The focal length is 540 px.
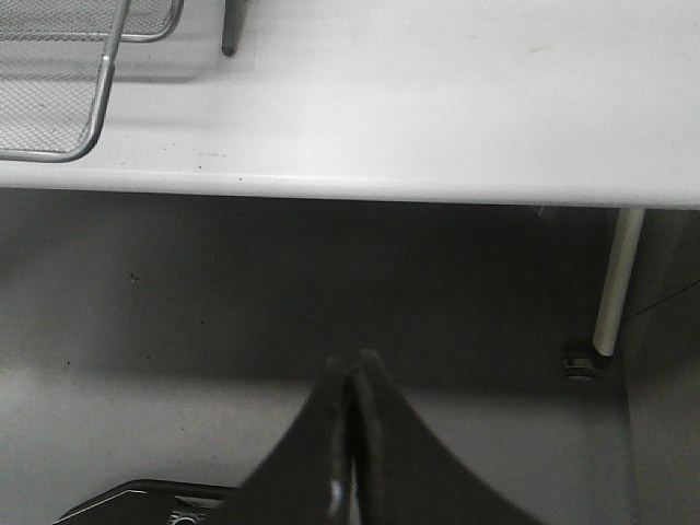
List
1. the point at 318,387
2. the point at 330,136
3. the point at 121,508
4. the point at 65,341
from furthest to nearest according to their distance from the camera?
the point at 65,341 > the point at 121,508 > the point at 330,136 > the point at 318,387

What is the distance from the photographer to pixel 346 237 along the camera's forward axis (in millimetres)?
1186

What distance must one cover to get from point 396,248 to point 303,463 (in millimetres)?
1104

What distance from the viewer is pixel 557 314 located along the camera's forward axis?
1103 millimetres

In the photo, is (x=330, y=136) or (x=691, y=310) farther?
(x=691, y=310)

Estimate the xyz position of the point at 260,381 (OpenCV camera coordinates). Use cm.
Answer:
(-17.5, 26.7, 109.8)

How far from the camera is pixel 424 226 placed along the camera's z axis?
1185mm

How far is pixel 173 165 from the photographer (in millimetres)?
403

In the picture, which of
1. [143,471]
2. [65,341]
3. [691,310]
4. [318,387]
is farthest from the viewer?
[65,341]

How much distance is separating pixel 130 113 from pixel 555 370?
929mm

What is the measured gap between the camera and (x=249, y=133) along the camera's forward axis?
410 mm

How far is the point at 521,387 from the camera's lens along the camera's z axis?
1.057 m

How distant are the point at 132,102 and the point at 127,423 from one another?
2.780 ft

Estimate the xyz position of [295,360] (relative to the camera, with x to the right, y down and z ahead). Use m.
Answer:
(-0.104, 0.227, 1.108)

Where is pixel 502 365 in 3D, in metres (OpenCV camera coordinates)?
(0.309, 0.230, 1.073)

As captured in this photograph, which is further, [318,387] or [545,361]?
[545,361]

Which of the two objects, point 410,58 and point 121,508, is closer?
point 410,58

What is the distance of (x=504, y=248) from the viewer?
115.9 cm

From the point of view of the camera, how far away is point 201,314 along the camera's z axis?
1.153m

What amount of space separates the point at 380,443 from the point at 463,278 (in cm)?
109.1

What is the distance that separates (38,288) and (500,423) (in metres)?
1.014

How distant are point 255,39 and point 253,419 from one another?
818 mm

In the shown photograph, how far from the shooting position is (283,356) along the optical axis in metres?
1.113
